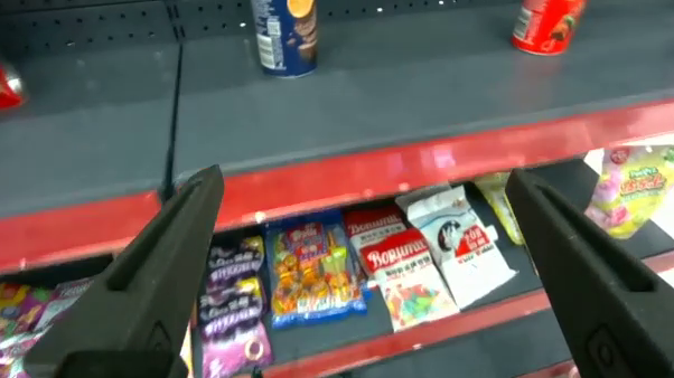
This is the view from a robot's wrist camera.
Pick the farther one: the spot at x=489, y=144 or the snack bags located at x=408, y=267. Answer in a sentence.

Of the pair the spot at x=489, y=144 and the snack bags located at x=408, y=267, the one farther out is the snack bags located at x=408, y=267.

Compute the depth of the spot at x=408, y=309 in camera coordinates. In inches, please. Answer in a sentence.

The distance between the lens and the spot at x=408, y=309 is 24.7 inches.

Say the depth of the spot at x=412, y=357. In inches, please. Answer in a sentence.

Seen from the camera, the spot at x=412, y=357 lies at a depth of 37.1 inches.

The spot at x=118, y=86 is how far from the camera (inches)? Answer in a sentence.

The distance between the lens and the spot at x=118, y=86 is 16.3 inches.

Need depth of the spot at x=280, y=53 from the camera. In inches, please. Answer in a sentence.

Looking through the camera, the spot at x=280, y=53 is about 15.6 inches away.

